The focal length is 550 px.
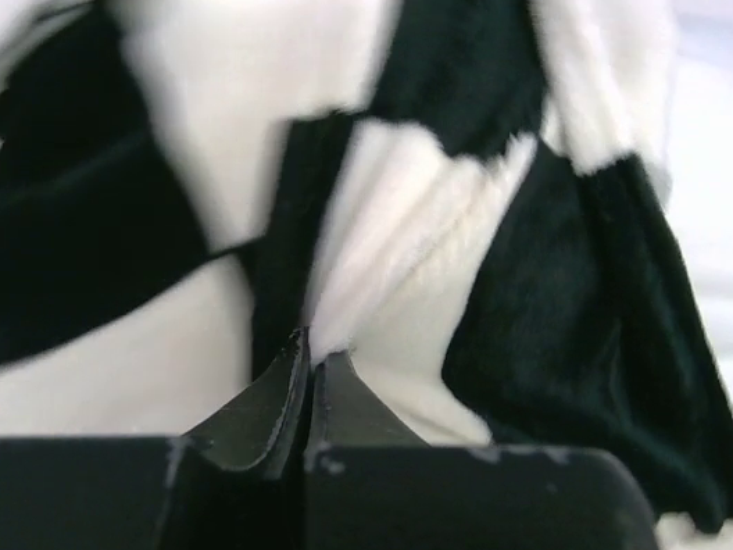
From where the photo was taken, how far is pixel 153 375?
0.26 meters

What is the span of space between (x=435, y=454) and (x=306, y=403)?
6.4 cm

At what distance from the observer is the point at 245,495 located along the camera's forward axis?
1.75 inches

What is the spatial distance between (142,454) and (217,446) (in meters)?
0.04

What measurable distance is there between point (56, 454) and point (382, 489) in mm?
20

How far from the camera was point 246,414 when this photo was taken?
8.5 centimetres

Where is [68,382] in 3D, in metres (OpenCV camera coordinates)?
(-0.145, 0.052, 0.257)

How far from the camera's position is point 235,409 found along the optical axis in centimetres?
8.8

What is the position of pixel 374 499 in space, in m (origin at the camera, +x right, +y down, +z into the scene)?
(0.000, 0.013, 0.031)

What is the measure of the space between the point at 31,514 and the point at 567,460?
0.03m

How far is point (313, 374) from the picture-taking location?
0.354 ft

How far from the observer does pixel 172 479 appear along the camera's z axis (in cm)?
3.5

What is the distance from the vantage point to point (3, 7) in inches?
11.59

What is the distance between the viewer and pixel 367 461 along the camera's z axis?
3.2 cm
